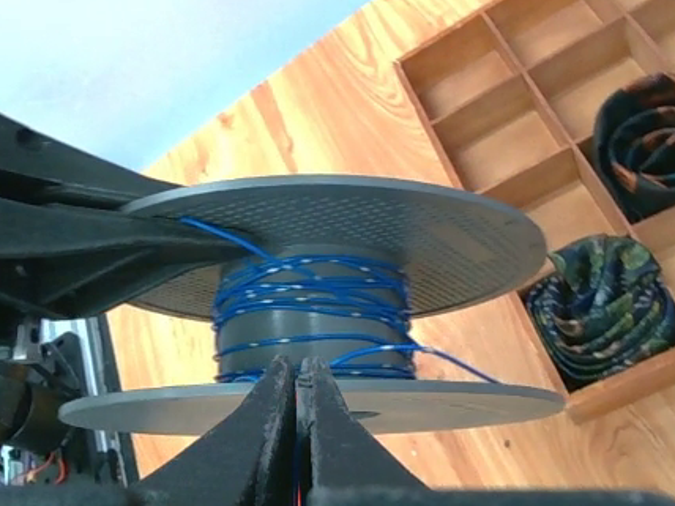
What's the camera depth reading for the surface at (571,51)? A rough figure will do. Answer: Its depth is about 0.54 m.
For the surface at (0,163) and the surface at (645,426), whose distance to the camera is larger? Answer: The surface at (645,426) is further.
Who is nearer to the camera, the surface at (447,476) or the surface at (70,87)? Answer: The surface at (447,476) is closest.
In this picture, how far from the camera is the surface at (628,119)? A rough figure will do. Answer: Depth: 0.46 m.
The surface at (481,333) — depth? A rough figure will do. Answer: Estimated at 0.51 m.
